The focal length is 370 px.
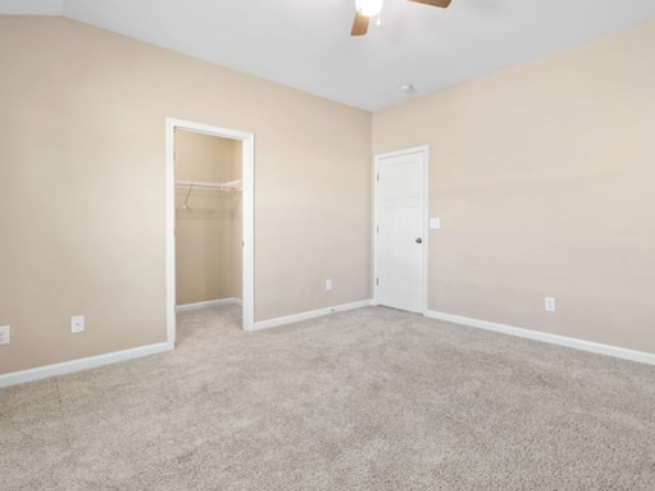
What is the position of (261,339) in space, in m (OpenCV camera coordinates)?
(-0.60, 0.90, 3.64)

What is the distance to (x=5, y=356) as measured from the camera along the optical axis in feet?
9.10

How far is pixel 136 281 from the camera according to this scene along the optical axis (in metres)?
3.26

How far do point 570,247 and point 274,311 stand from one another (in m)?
3.02

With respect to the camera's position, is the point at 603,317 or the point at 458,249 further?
the point at 458,249

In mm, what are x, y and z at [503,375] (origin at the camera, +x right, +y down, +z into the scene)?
(1301, 957, 2552)

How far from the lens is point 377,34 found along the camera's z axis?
292 cm

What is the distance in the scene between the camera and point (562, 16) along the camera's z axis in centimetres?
251

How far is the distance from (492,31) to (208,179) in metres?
4.01

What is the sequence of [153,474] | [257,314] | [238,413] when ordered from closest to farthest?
1. [153,474]
2. [238,413]
3. [257,314]

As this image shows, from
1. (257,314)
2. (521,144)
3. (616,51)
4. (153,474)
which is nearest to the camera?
(153,474)

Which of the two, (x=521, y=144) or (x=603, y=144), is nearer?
(x=603, y=144)

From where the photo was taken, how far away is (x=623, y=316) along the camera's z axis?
2727mm

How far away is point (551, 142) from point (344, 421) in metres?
2.97

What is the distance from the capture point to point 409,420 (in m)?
2.03

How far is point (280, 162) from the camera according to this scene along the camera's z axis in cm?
412

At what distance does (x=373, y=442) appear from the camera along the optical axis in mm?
1830

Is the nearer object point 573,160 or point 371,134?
point 573,160

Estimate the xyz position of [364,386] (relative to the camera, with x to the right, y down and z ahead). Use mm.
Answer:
(269, 960, 2483)

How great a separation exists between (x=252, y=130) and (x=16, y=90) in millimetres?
1764

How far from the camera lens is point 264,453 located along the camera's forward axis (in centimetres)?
181

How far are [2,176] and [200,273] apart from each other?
2799 millimetres

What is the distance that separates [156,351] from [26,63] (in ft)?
7.61
